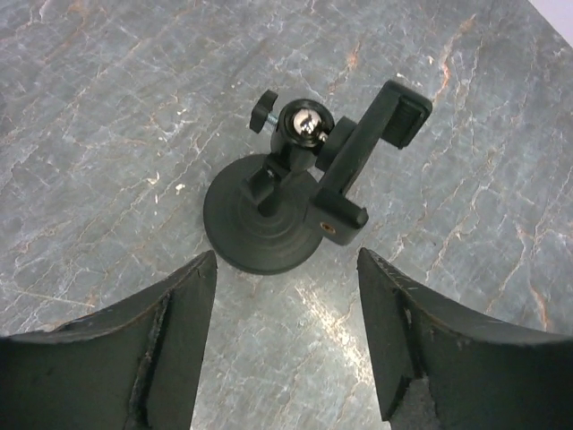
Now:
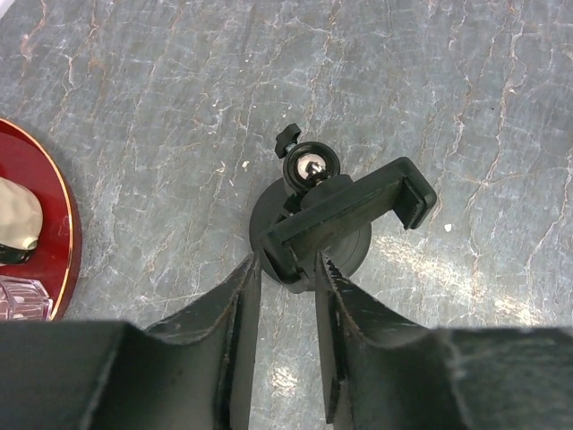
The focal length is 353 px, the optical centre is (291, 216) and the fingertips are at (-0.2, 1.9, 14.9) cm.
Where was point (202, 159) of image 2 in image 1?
[139, 160]
